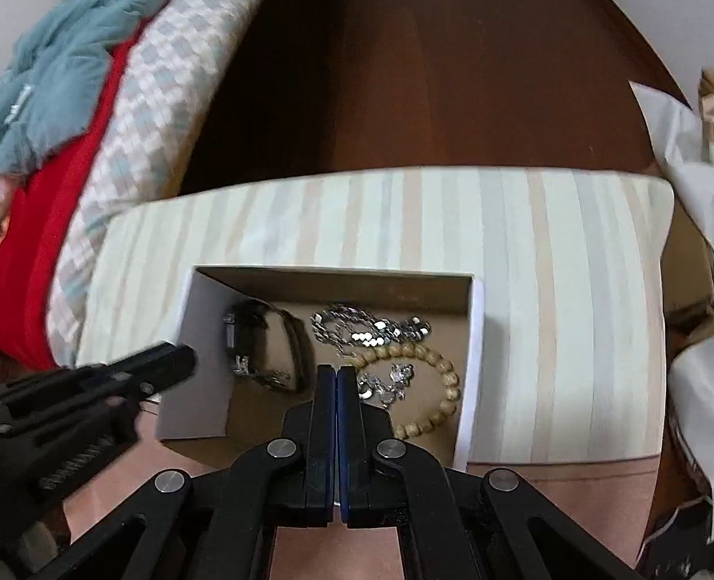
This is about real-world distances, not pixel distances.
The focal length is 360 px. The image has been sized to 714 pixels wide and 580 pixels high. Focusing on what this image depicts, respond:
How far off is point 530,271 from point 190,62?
22.43 inches

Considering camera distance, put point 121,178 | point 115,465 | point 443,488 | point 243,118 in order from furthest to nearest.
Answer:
point 243,118 > point 121,178 > point 115,465 > point 443,488

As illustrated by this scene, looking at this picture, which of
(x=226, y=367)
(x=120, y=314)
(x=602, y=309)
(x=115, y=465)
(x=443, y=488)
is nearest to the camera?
(x=443, y=488)

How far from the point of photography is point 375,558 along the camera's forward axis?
191 mm

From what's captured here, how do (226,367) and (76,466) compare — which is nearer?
(76,466)

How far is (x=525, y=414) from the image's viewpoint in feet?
0.64

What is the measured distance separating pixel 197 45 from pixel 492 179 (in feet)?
1.78

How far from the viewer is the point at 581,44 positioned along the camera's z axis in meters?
0.74

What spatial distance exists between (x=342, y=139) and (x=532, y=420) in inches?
32.32

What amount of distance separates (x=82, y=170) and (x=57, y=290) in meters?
0.18

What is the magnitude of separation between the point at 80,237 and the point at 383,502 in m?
0.46

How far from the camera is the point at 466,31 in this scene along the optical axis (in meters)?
0.87

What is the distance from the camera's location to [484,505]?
0.212 feet

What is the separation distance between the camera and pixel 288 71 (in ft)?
3.33

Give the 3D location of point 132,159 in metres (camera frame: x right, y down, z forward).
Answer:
(-0.301, -0.176, 0.394)

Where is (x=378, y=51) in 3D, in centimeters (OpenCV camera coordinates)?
(7.6, -73.4, 93.4)

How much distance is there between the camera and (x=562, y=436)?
184 mm

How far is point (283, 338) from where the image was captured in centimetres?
25.4

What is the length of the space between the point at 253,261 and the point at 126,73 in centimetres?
49.7

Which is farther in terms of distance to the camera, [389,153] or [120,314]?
[389,153]

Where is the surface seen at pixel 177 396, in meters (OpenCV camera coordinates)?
(-0.113, 0.069, 0.201)

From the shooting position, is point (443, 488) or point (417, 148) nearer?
point (443, 488)

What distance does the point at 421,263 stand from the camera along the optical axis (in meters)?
0.24
